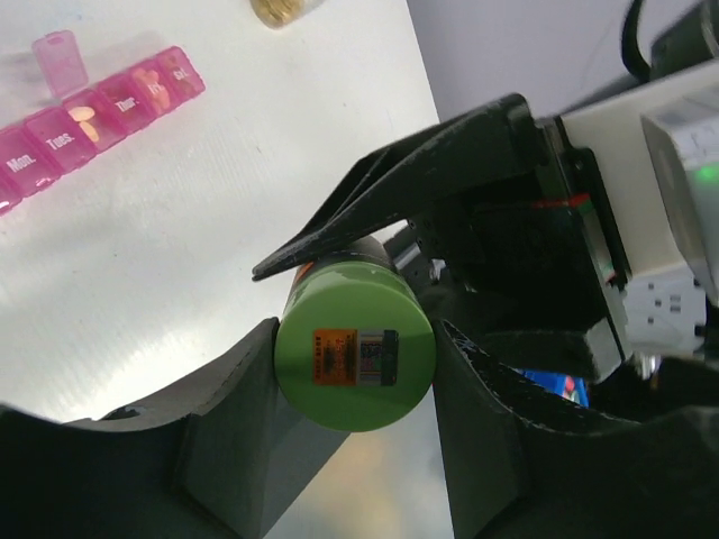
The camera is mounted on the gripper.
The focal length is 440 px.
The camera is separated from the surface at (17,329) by 29 cm.
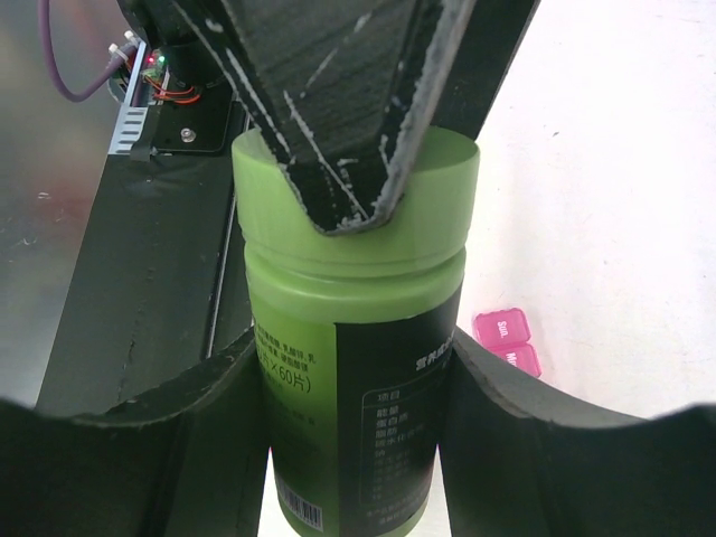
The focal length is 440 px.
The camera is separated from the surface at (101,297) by 38 cm.
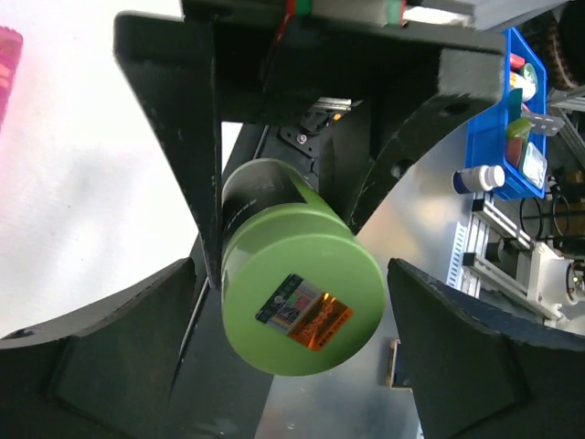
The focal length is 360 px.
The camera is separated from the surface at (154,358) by 11 cm.
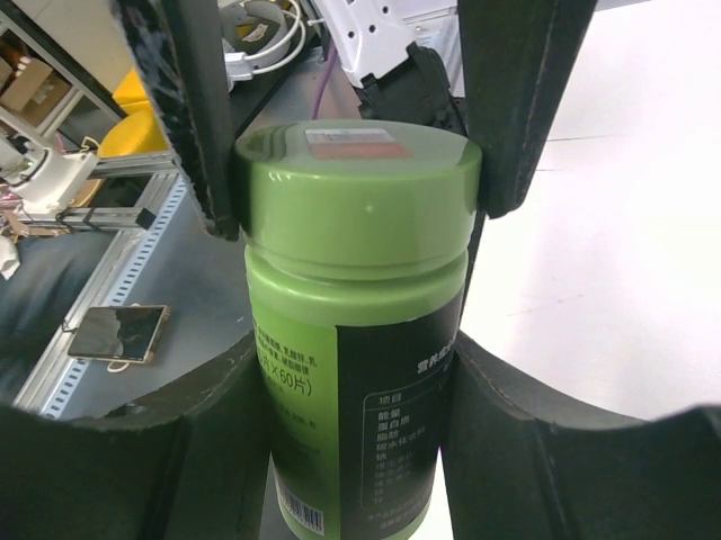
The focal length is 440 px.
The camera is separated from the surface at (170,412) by 7 cm.
